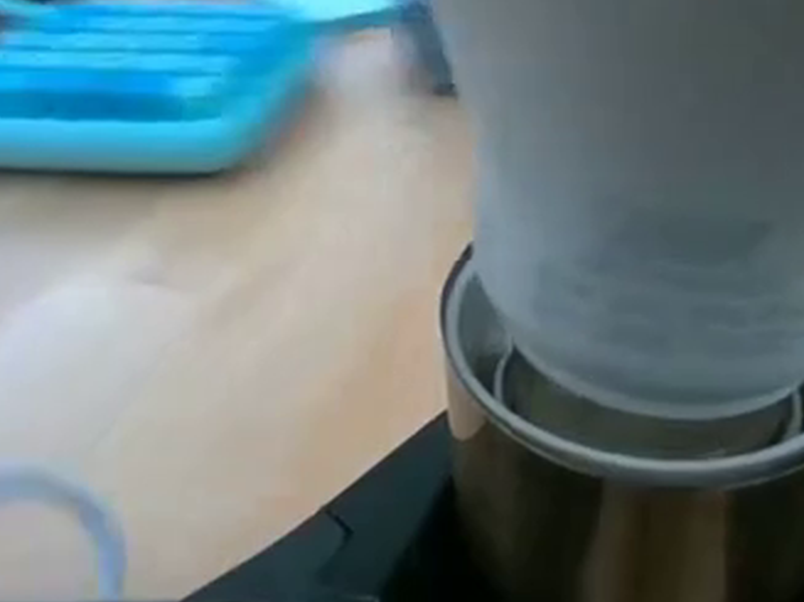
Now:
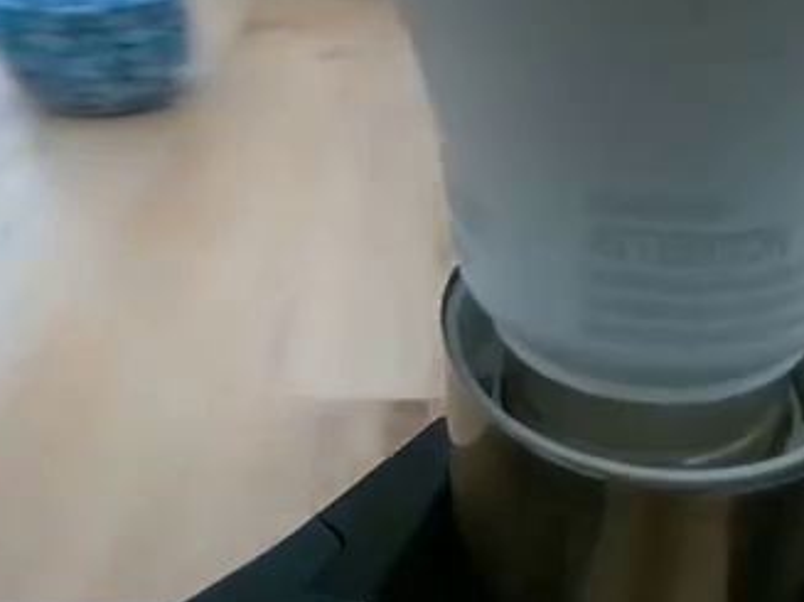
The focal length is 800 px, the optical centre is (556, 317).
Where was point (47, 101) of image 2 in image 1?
[438, 78]
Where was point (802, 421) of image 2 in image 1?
on the gripper
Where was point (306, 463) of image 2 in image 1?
hidden
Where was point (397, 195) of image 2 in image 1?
hidden
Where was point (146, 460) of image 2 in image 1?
hidden
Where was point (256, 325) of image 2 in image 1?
hidden
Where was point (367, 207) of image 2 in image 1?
hidden
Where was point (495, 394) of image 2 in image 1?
on the gripper
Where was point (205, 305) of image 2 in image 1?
hidden
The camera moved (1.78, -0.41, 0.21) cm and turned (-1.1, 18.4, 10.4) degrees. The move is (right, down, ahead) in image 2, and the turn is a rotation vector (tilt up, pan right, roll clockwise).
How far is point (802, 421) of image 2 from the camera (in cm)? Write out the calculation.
In image 1: it moves with the camera, so can't triangulate
Depth by eye ≈ 7.1 cm
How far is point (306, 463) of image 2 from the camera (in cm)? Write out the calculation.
In image 1: hidden, so can't triangulate
Depth by eye ≈ 15.2 cm
